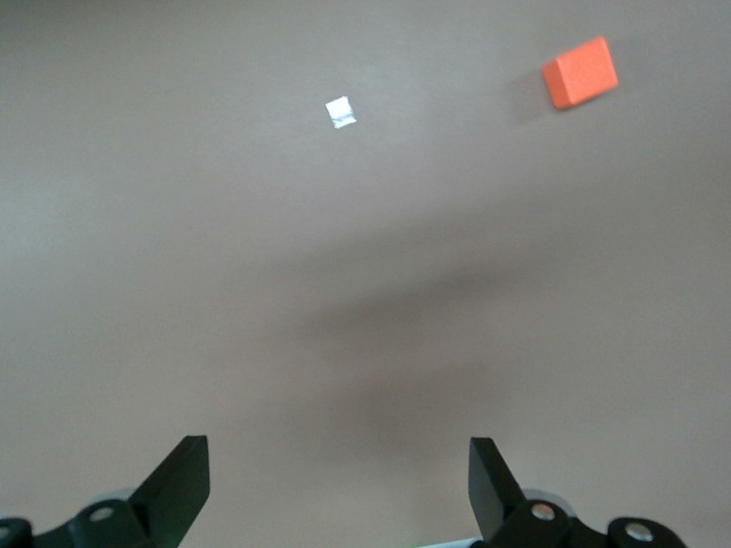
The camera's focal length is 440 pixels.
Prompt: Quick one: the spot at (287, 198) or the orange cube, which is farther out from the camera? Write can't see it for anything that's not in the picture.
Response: spot at (287, 198)

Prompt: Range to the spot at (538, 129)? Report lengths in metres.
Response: 0.509

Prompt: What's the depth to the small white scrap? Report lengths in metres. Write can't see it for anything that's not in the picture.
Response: 0.514

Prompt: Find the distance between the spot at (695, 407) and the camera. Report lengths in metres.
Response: 0.595

